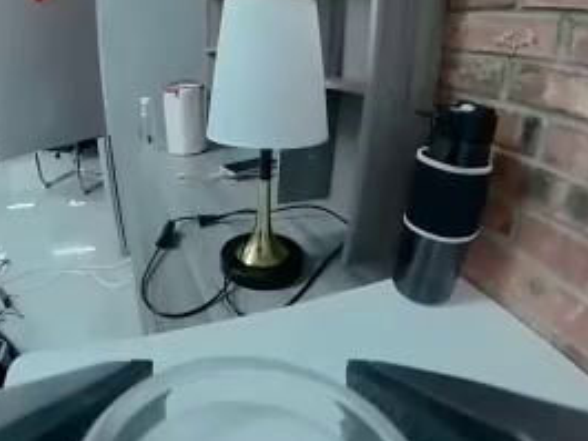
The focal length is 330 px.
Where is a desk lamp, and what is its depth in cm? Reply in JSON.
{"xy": [269, 78], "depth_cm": 36.1}
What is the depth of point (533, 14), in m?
0.29
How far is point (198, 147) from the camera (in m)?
1.10
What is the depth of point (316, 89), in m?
0.38
